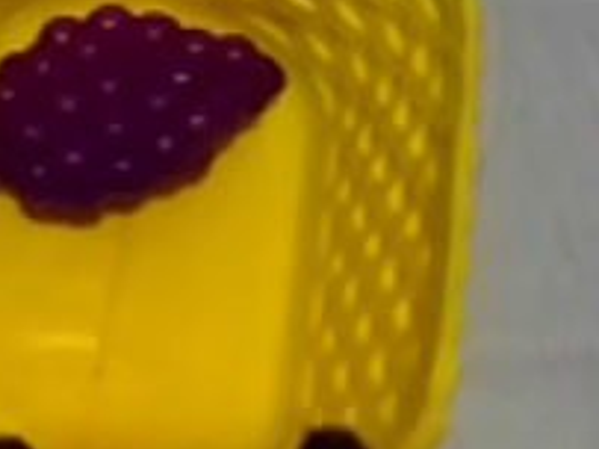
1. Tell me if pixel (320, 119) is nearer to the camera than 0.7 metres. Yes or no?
Yes
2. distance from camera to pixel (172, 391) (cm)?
Around 37.3 centimetres
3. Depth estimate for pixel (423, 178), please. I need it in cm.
Around 33.9 centimetres
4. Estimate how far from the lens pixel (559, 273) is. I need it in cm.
Around 42.8 centimetres
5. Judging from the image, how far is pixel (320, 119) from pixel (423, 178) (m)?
Around 0.080 metres
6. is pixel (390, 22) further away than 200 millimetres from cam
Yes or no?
Yes
